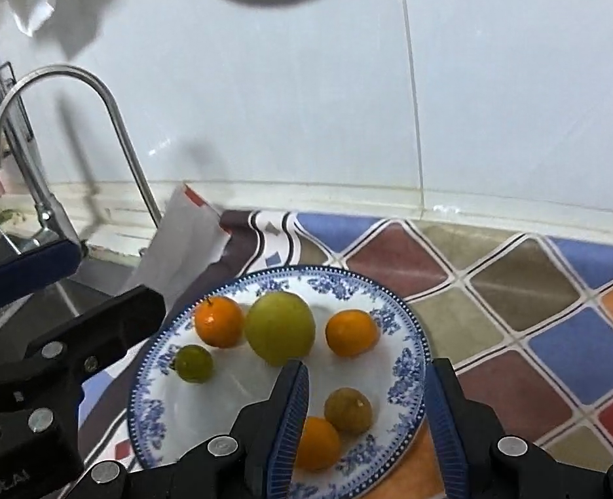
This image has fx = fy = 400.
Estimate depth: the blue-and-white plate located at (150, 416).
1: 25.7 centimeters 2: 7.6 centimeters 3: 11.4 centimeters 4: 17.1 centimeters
1
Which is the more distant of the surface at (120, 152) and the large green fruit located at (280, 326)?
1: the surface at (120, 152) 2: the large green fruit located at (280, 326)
1
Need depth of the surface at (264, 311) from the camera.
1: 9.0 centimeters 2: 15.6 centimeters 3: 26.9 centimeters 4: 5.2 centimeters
3
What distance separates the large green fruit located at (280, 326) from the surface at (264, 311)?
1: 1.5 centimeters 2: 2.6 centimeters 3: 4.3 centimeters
1
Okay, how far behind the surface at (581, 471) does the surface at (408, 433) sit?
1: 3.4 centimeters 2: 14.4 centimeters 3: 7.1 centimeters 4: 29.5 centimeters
2
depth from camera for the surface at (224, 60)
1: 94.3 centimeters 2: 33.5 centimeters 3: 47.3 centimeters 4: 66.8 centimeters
2
